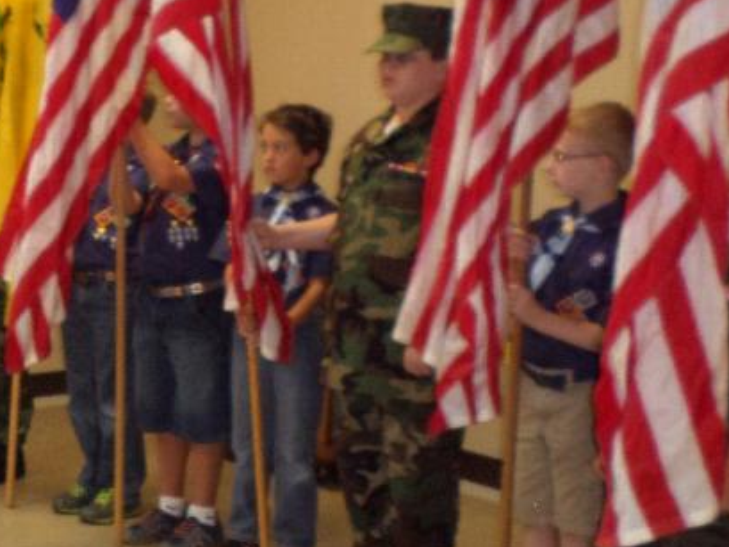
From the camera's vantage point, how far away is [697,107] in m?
2.73

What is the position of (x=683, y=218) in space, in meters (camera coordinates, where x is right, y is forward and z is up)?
(0.53, 2.75, 0.10)

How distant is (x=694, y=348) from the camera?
2764 mm

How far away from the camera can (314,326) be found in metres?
4.01

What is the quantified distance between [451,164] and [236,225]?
0.73 m

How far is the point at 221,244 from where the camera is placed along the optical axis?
416cm

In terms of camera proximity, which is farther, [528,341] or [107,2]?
[107,2]

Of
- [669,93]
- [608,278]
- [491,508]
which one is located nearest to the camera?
[669,93]

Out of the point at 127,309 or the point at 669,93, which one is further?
the point at 127,309

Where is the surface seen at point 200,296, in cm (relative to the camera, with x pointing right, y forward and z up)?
(-43, 416, -6)

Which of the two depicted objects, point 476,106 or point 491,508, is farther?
point 491,508

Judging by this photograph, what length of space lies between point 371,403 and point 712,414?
3.41ft

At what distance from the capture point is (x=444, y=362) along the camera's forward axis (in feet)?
10.7

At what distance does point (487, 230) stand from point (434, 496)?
0.73 meters

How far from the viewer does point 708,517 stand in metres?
2.77

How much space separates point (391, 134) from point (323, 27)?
2.18m

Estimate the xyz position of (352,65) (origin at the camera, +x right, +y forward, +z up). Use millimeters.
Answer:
(-42, 5567, 732)

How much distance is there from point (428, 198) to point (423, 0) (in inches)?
82.7

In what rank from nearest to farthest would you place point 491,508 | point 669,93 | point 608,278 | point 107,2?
point 669,93 < point 608,278 < point 107,2 < point 491,508

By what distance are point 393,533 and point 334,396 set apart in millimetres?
356

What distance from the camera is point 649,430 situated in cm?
278

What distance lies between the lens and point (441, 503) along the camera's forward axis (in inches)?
145

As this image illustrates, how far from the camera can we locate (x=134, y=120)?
13.4 ft
